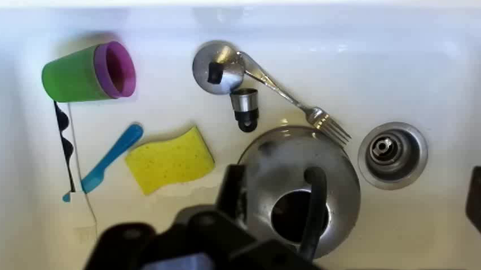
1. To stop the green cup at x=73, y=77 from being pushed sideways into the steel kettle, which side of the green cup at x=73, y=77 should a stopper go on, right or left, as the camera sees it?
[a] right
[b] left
a
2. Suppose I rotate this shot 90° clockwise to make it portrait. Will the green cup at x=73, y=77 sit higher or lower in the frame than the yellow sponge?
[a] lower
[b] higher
b
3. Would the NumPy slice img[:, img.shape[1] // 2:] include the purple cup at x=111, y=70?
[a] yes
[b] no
b
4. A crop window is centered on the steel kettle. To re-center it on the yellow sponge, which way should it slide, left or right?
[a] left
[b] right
a
